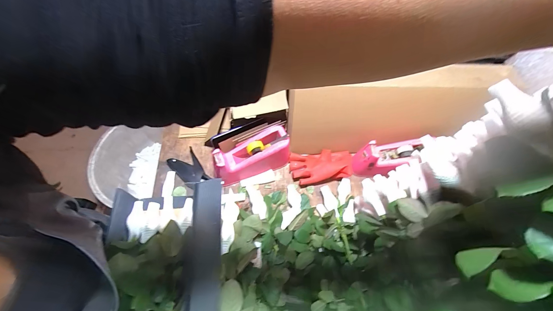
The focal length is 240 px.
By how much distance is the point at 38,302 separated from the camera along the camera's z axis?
21.5 centimetres

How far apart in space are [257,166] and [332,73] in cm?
47.9

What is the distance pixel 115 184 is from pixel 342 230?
4.194 feet

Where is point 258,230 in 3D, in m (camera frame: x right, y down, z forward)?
(-0.038, 0.156, 0.502)

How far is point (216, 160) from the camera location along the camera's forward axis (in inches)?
22.01

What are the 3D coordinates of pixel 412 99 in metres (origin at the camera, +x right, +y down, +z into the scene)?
(0.312, -0.129, 0.549)

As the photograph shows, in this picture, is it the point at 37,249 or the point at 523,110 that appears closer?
the point at 37,249

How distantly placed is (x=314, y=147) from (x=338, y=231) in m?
0.23

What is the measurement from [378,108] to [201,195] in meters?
0.45

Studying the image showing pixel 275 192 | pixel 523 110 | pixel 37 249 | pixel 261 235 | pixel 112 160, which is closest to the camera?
pixel 37 249

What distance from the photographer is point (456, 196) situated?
0.32m

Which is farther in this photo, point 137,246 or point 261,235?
point 261,235

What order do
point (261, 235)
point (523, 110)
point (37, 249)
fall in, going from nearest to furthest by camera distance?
1. point (37, 249)
2. point (523, 110)
3. point (261, 235)

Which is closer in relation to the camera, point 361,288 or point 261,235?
point 361,288

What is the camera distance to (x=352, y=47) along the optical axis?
12.7cm

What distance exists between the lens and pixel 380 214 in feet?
1.50

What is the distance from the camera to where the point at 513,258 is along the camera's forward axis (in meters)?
0.25

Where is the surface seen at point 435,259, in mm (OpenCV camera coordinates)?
(236, 154, 357)

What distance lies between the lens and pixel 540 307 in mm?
250

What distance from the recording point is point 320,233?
0.53 meters

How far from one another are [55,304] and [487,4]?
38.5cm

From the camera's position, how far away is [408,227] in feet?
1.29

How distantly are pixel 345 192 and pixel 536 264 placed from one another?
404 millimetres
